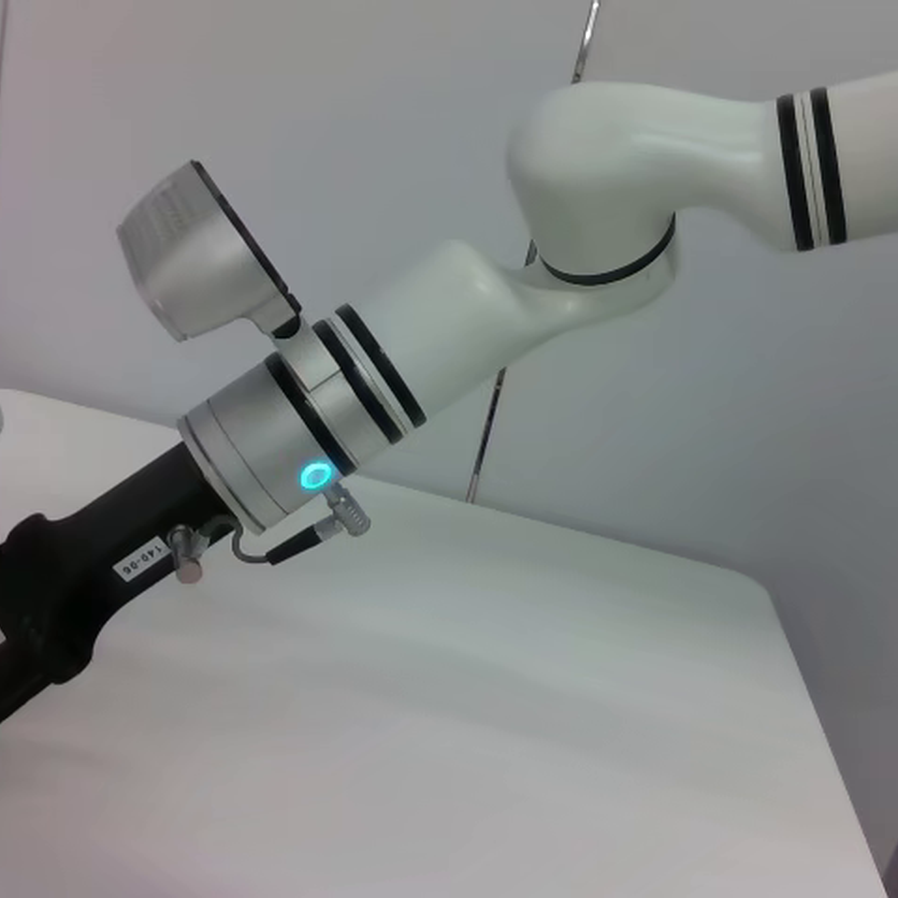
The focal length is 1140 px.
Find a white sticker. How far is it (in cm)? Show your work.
Position in the image: (154, 550)
Edges: (121, 573), (164, 544)
Size in the image = √((164 - 121)² + (573 - 544)²) = 52 px
Physical size ≈ 1.9 cm
Distance = focal length · physical size / size in the image = 1140 · 1.9 / 52 = 41.7 cm
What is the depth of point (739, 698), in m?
0.635
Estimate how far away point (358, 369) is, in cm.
42.5
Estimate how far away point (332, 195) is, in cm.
78.1
